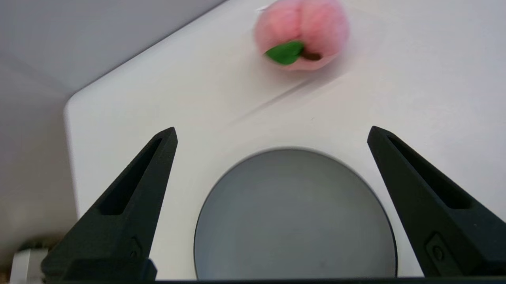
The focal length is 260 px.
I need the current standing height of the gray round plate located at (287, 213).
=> 22 millimetres.
